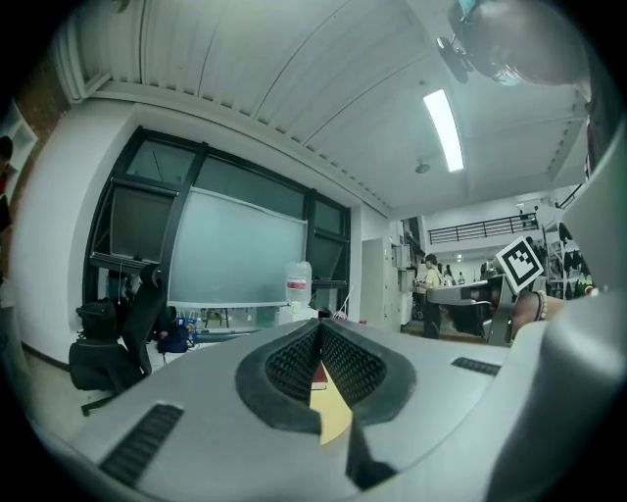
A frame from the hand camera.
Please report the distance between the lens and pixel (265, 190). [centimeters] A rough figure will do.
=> 192 centimeters
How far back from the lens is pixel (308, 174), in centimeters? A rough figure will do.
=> 195 centimeters
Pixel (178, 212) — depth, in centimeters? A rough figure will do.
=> 112 centimeters
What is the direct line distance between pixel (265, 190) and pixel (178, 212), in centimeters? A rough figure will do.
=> 112 centimeters
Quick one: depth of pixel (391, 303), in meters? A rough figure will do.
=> 2.18 meters
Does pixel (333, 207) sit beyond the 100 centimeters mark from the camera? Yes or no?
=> yes
